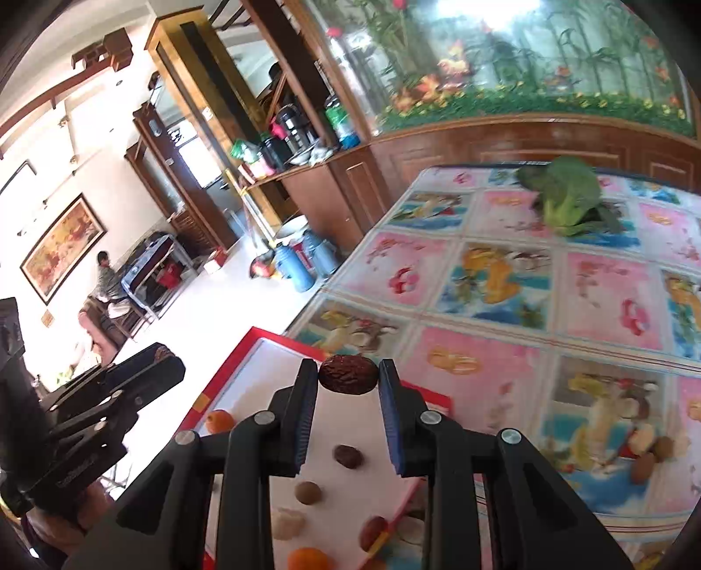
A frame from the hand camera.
How far is the spot at (377, 504) from me, looking through this camera?
Answer:
approximately 16.1 cm
How far is the spot at (229, 378) from me, looking through this camera?
Answer:
approximately 31.0 cm
How far is the spot at (459, 454) from me, looking through this camera?
Answer:
approximately 6.1 cm
How far is the spot at (249, 184) from me, looking through this camera?
Answer:
approximately 176.9 cm
How far is the spot at (548, 447) from me, looking through this camera?
Answer:
approximately 13.6 cm
How far is the spot at (499, 399) from me, looking through this camera?
Answer:
approximately 18.5 cm
